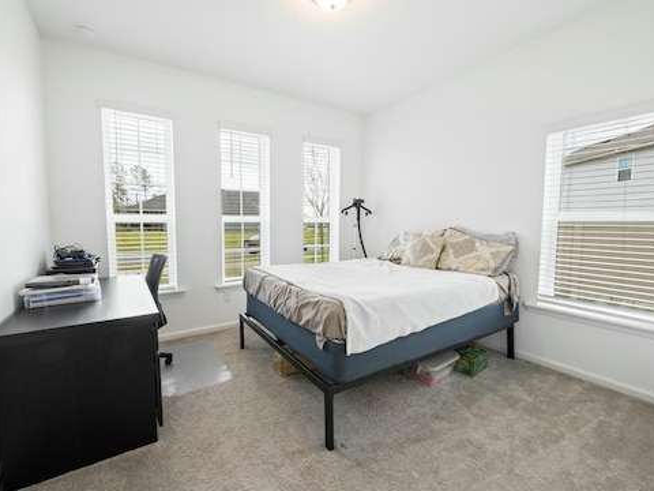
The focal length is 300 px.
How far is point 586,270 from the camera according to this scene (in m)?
2.67

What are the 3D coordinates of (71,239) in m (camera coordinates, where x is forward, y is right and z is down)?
(2.59, -2.38, -0.06)

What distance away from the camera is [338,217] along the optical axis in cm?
445

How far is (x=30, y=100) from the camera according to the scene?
2.03 metres

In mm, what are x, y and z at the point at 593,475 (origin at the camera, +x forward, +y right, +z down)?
(1624, 1299, 1136)

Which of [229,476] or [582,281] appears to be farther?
[582,281]

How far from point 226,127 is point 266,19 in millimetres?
1260

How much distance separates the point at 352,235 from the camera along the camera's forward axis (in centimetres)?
462

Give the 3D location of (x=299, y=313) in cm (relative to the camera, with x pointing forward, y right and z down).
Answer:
(190, -19, 43)

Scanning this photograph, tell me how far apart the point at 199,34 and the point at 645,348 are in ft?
13.6

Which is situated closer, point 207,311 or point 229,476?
point 229,476

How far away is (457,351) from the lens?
2.72 metres

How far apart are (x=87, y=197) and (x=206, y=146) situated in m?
1.24

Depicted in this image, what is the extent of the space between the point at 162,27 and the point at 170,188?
1.40 m

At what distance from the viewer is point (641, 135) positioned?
94.5 inches

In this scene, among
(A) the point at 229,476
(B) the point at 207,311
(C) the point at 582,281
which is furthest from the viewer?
(B) the point at 207,311

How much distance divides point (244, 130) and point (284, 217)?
1134 millimetres

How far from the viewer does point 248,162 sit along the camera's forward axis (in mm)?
3537

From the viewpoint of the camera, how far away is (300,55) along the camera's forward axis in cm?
286

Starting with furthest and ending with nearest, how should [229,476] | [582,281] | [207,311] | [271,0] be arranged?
1. [207,311]
2. [582,281]
3. [271,0]
4. [229,476]

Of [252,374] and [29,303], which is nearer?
[29,303]

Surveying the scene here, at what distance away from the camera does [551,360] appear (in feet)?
9.12

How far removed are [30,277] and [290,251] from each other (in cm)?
259
